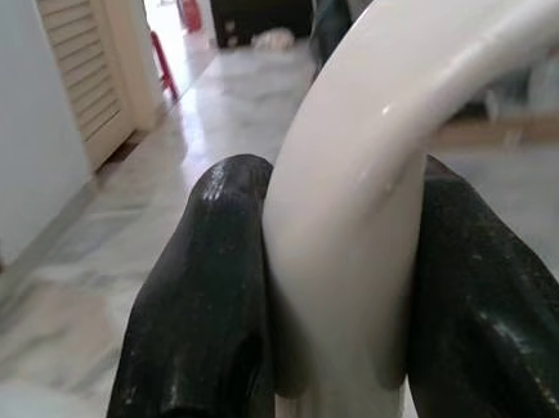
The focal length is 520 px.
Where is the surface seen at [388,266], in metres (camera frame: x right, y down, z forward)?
(0.013, 0.007, 0.063)

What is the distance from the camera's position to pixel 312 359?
0.07 m

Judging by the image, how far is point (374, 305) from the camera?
0.07 meters

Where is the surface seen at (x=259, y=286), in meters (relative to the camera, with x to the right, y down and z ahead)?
(-0.002, 0.009, 0.061)

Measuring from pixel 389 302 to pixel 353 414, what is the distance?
0.02 meters

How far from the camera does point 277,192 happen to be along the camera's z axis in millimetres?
67

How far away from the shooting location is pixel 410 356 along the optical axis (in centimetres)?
7.3

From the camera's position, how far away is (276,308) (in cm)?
6.7

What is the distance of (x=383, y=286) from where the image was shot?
6.4 centimetres

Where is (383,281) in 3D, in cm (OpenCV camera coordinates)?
(1.3, 0.9, 6.4)

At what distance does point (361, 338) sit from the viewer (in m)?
0.07

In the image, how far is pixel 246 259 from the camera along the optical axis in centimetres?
6.2

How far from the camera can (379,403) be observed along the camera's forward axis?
0.08 metres
